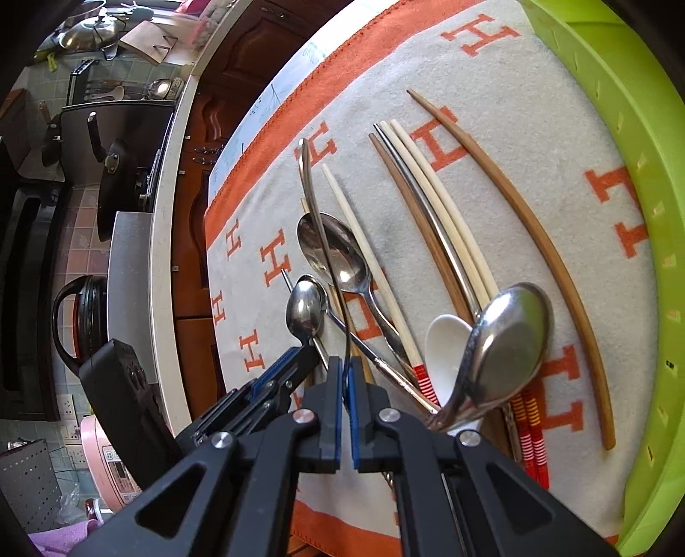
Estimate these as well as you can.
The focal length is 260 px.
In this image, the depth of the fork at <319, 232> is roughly 161 mm.
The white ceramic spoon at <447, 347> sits 123 mm from the camera.
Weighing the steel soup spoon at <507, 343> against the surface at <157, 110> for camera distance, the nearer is the steel soup spoon at <507, 343>.
